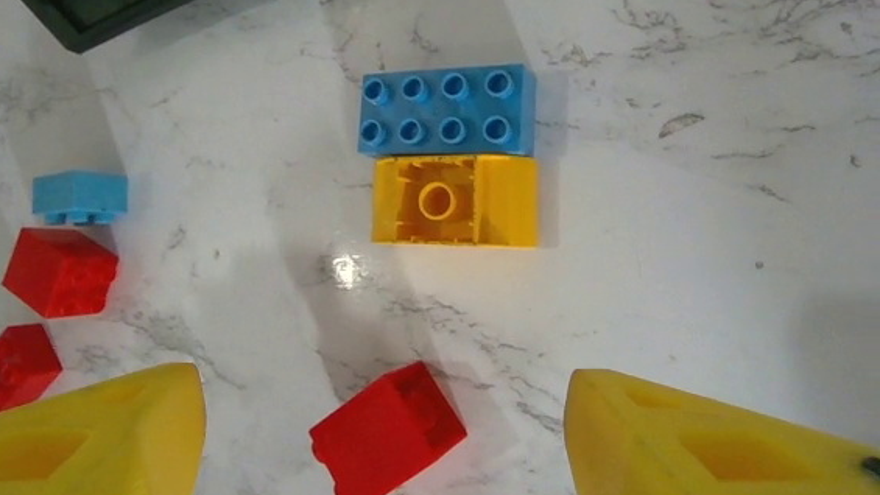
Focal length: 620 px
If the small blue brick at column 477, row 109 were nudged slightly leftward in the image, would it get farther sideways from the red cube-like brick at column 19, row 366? no
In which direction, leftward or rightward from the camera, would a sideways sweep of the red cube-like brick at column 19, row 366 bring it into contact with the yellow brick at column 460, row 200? rightward
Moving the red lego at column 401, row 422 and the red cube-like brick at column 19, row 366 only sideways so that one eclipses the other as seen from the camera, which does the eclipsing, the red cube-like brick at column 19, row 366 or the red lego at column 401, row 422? the red lego
